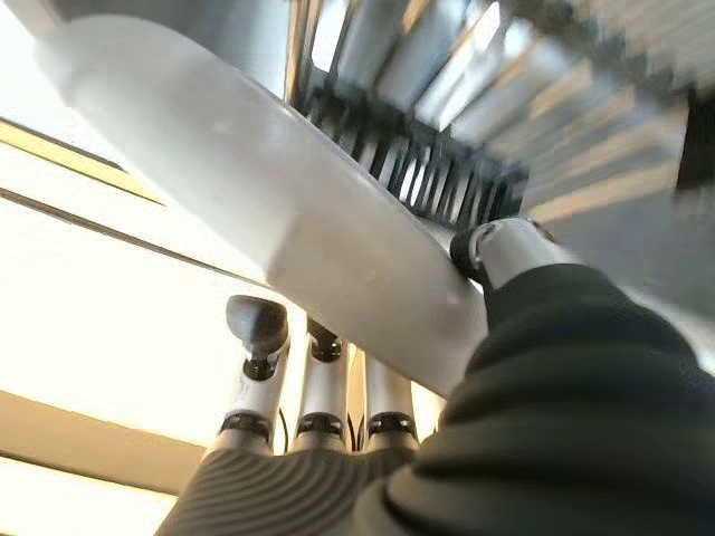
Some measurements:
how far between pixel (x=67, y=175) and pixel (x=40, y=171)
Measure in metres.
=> 0.023
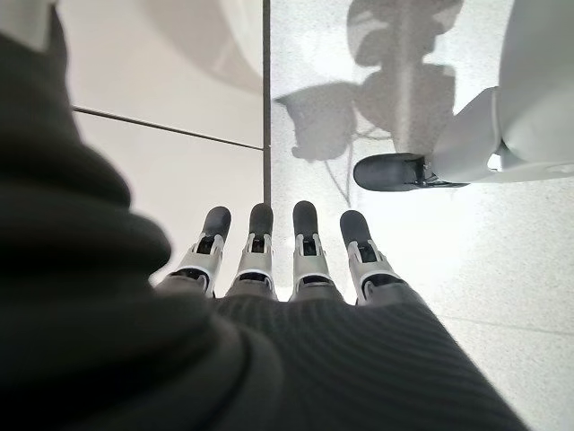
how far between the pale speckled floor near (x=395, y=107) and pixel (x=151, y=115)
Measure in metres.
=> 0.378
